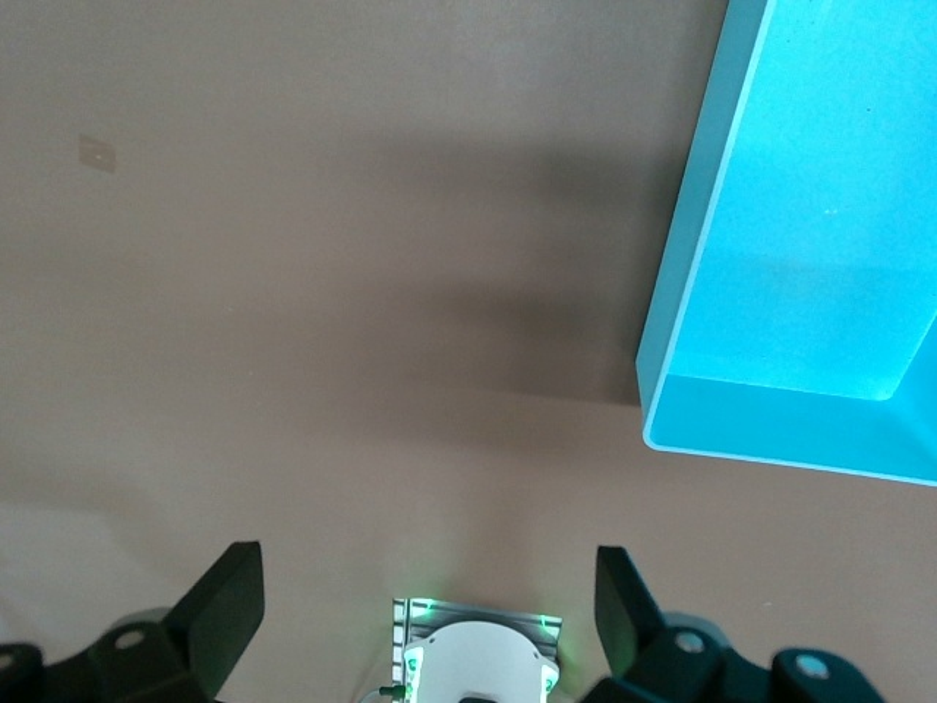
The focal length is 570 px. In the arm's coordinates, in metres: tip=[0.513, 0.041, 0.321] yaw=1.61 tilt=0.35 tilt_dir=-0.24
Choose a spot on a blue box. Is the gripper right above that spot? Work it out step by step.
Blue box: pixel (788, 350)
Spot straight below the gripper: (493, 250)
Gap right in the image ~ 0.246 m
Gap up in the image ~ -0.081 m
Image right, in the arm's axes = (cos(yaw), sin(yaw)) = (cos(1.61), sin(1.61)) = (-0.039, 0.999)
Image up, in the arm's axes = (-sin(yaw), cos(yaw)) = (-0.999, -0.039)
Move = gap right * image right + gap up * image up = 0.246 * (-0.039, 0.999) + (-0.081) * (-0.999, -0.039) = (0.071, 0.249) m
Goal = tip + move = (0.513, 0.041) + (0.071, 0.249) = (0.584, 0.290) m
Length of the move = sqrt(0.071**2 + 0.249**2) = 0.259 m
Lined up (within 0.02 m)? 0.259 >= 0.02, so no
